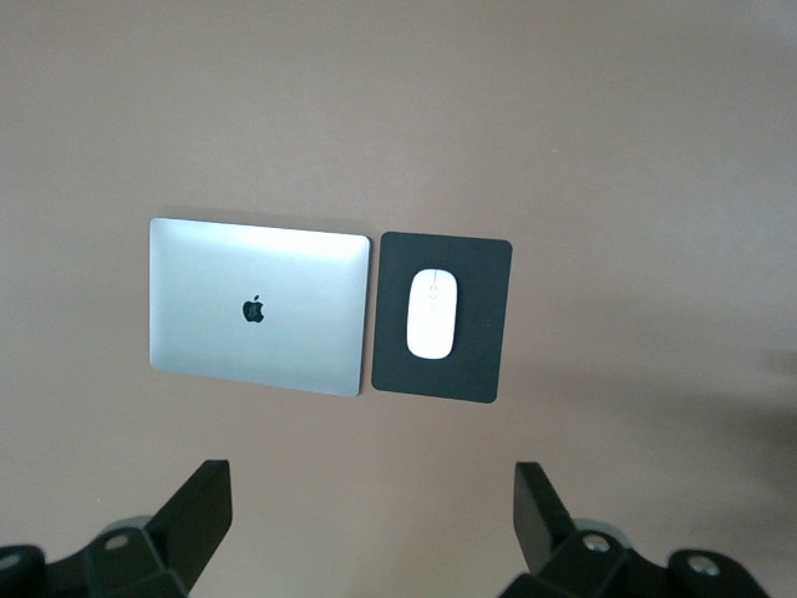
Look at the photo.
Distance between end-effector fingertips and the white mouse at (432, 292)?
450 mm
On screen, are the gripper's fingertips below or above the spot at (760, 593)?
above
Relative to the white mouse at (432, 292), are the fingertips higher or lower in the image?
lower
